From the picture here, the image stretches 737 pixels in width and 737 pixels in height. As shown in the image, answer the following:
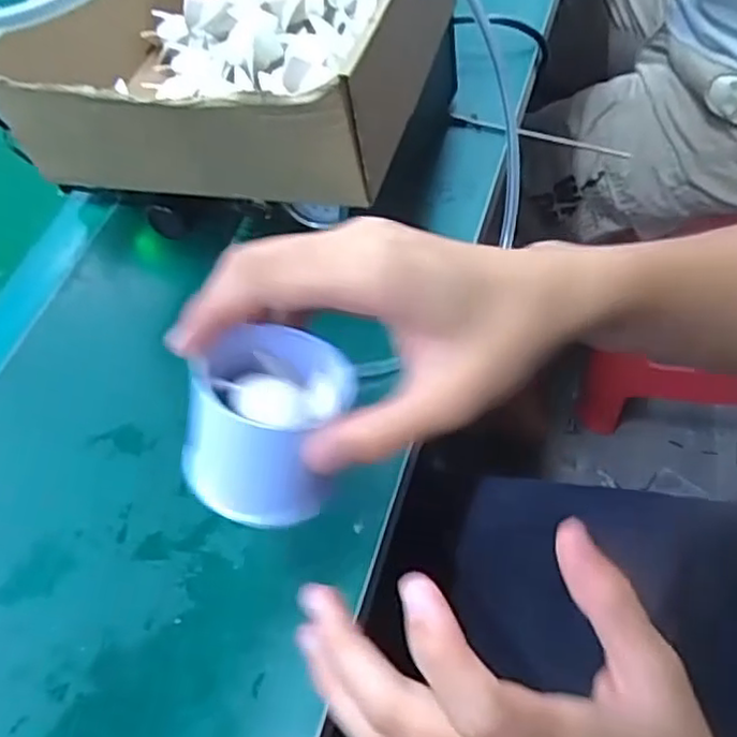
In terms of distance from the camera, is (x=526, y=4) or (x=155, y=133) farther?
(x=526, y=4)

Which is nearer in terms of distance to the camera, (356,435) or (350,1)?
(356,435)

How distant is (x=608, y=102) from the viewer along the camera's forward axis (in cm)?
75.4

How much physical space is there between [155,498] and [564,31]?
2.634 ft

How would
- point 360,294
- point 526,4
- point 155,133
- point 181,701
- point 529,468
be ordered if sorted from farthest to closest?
point 526,4, point 529,468, point 155,133, point 181,701, point 360,294

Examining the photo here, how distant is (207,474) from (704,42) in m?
0.690

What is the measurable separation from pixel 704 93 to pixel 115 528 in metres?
0.661

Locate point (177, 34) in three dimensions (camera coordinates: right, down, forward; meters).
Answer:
(-0.120, -0.209, 0.468)

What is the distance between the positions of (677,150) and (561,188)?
0.410 ft

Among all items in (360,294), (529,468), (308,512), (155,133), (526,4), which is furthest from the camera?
(526,4)

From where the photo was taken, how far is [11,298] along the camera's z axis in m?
0.470

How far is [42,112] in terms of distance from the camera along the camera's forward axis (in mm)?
353

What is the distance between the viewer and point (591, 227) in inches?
32.36

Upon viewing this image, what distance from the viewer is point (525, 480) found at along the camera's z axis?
403mm

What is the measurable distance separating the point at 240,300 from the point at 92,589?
0.579 ft

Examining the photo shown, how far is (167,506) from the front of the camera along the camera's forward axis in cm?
34.6

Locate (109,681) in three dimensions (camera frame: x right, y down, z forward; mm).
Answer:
(-111, 135, 300)

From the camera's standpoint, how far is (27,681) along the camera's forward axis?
0.304 meters

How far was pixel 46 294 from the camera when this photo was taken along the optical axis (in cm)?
45.4

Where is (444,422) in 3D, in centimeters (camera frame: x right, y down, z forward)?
(2.5, 1.8, 23.2)

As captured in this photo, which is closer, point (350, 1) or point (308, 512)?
point (308, 512)

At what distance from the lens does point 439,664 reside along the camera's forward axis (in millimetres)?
173

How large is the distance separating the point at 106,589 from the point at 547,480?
24.0 centimetres
